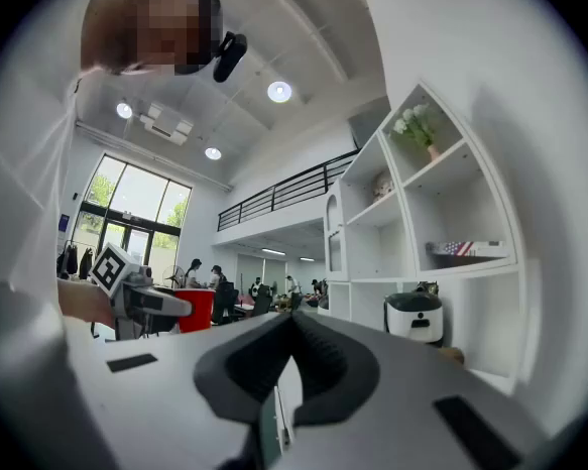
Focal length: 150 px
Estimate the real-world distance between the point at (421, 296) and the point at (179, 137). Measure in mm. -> 6266 mm.
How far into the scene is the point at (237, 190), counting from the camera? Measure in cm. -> 525.1 cm.
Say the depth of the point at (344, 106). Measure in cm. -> 300.8 cm.
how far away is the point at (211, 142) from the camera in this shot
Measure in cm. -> 448.6 cm.
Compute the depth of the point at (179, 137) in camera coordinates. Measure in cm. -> 346.1 cm.
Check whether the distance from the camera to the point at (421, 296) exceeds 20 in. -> Yes.
